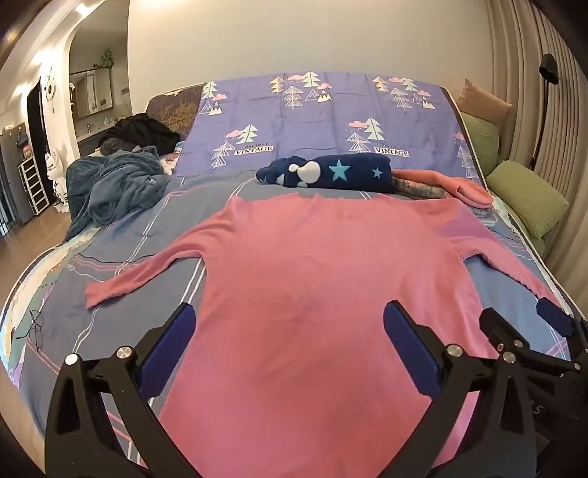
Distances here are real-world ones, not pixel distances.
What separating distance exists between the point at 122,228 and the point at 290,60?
1.263 meters

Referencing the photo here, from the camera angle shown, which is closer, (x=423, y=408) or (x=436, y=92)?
(x=423, y=408)

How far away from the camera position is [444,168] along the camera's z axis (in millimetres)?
825

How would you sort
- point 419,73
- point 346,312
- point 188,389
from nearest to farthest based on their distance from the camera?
1. point 188,389
2. point 346,312
3. point 419,73

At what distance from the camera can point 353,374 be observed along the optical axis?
18.2 centimetres

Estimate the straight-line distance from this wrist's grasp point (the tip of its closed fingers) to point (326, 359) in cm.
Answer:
11.3

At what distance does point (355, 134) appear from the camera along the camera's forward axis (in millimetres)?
895

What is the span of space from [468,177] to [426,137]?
0.947 feet

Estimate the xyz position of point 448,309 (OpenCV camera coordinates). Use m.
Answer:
(0.198, 0.089, 0.225)

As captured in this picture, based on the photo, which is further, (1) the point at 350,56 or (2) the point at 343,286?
(1) the point at 350,56

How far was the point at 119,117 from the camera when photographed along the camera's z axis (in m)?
2.364

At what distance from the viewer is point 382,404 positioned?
0.152 meters

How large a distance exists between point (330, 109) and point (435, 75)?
33.26 inches

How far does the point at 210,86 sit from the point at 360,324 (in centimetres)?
145.1

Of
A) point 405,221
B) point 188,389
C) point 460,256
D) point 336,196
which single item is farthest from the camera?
point 336,196

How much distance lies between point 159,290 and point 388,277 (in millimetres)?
341

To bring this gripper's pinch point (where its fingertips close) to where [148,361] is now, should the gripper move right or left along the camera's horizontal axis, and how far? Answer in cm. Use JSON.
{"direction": "left", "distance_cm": 5.2}

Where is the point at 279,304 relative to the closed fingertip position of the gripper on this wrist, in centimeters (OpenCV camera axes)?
(-1.3, 4.2, 12.5)

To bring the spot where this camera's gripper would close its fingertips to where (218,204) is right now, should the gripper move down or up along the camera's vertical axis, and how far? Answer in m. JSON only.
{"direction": "up", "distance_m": 0.117}

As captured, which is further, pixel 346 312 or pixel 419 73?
pixel 419 73

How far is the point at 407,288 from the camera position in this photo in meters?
0.262

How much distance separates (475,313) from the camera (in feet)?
0.693

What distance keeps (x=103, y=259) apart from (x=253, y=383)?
613mm

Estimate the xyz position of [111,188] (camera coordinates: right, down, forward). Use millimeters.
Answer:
(-668, -187, 625)

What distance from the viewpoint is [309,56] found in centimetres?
102.9

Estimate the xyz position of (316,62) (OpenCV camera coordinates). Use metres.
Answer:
(0.151, -1.055, 1.046)

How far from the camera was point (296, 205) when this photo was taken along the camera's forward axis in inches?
17.18
